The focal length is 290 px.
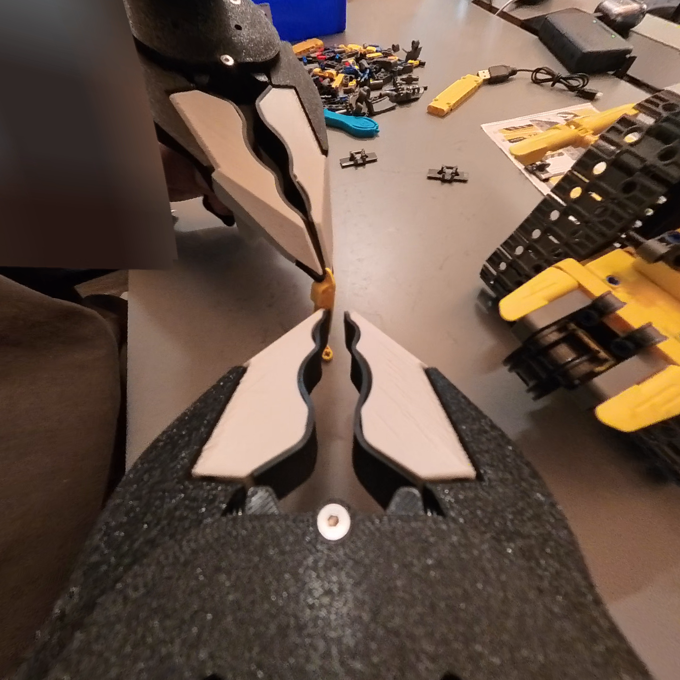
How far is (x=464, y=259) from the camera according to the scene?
0.23 m

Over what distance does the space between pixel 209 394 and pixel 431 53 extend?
1.851ft

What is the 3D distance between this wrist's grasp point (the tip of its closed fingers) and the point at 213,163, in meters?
0.09

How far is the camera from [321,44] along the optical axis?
0.43 meters

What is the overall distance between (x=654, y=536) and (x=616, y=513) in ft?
0.05

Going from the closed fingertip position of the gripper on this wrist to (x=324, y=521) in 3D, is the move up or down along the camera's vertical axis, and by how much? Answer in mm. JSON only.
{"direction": "down", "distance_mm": 48}

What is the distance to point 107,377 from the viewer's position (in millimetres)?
181

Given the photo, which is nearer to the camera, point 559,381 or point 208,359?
point 559,381

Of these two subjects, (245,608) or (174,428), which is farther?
(174,428)

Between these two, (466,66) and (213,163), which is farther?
(466,66)

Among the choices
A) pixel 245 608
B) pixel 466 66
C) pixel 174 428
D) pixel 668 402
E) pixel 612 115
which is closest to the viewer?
pixel 245 608

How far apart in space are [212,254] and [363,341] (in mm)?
199

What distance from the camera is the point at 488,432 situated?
2.91 inches

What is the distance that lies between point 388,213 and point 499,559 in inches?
10.25

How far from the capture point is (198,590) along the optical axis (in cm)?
4.4

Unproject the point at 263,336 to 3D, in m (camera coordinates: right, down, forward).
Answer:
(-0.055, -0.002, 0.206)

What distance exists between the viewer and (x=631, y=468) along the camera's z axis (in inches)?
5.99

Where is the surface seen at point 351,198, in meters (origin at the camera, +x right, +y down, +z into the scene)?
(0.011, -0.135, 0.272)

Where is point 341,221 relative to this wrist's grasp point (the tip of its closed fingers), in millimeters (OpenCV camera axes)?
(2, -92, 105)

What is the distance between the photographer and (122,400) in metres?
0.19

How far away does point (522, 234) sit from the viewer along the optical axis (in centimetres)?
16.6

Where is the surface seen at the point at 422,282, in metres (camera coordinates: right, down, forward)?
(0.064, -0.044, 0.220)

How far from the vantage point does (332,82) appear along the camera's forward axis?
1.262ft

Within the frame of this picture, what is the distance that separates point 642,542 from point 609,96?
45.1 cm

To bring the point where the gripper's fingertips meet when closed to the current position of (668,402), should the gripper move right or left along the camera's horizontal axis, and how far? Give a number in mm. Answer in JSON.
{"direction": "right", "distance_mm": 113}

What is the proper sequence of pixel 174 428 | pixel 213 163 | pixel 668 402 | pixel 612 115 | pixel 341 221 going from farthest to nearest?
pixel 341 221
pixel 612 115
pixel 213 163
pixel 668 402
pixel 174 428

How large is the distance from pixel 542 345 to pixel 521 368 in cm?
1.4
